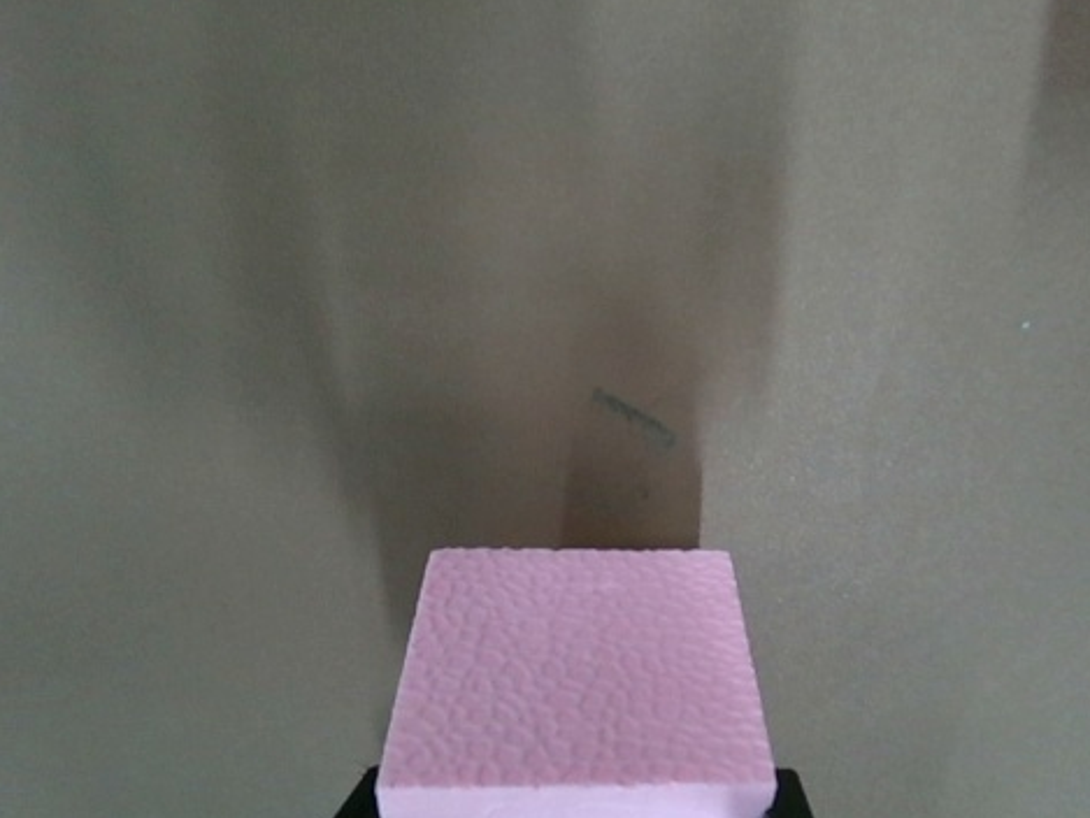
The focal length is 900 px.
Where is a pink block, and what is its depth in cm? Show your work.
Position in the image: (572, 795)
Edges: (379, 781), (775, 781)
Apparent size = 775 - 379 = 396 px
True size ≈ 6.0 cm
Depth = focal length × true size / apparent size = 900 × 6.0 / 396 = 13.6 cm
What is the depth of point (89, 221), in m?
0.17
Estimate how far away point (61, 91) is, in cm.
16.0
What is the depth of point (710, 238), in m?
0.17
